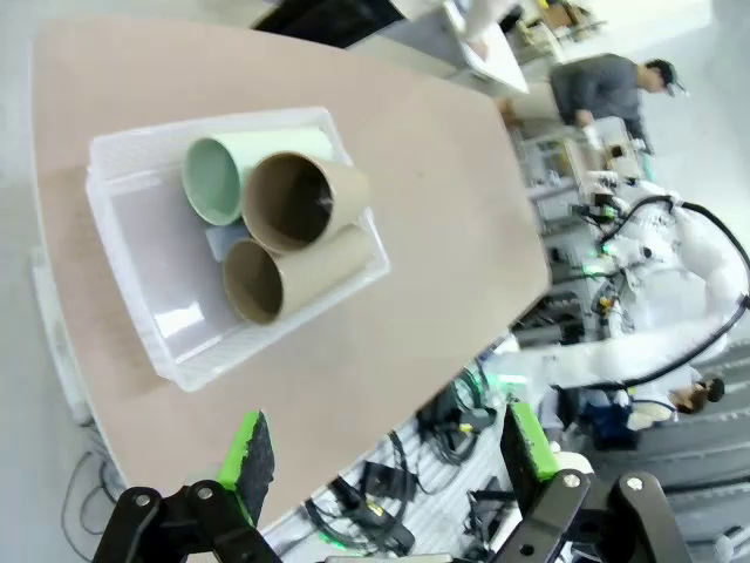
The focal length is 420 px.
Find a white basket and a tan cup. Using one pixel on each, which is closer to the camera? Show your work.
White basket: at (193, 334), depth ≈ 37.4 cm
Tan cup: at (266, 286), depth ≈ 43.3 cm
Comparison: 37.4 < 43.3
Closer to the camera: white basket
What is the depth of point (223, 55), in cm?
44.9
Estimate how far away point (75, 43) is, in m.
0.307
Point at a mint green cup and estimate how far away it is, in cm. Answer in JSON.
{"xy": [219, 163], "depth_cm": 39.1}
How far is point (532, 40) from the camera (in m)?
3.645
